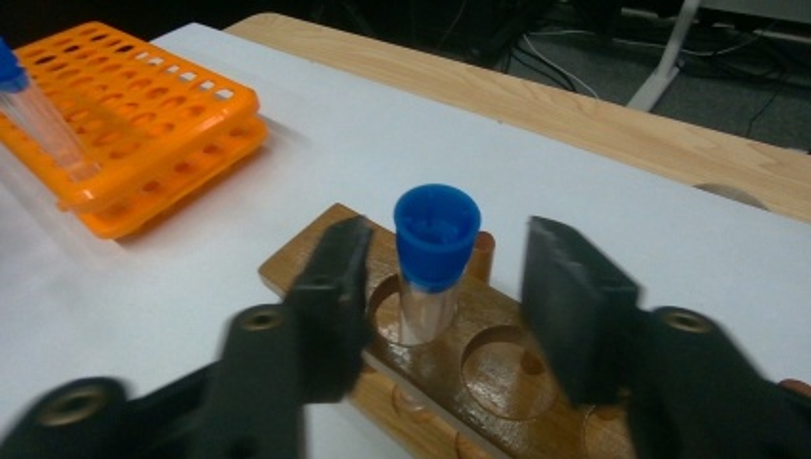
Going left to right through the image, is the blue cap at (437, 217) the first of the blue-capped tube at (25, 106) and the blue cap at (437, 217) you would count?

no

In the camera view, does sliding the blue cap at (437, 217) away from the blue-capped tube mean moving it left or right?

right

Does the blue cap at (437, 217) miss out on being the less distant of it and the blue-capped tube from the lens?

no

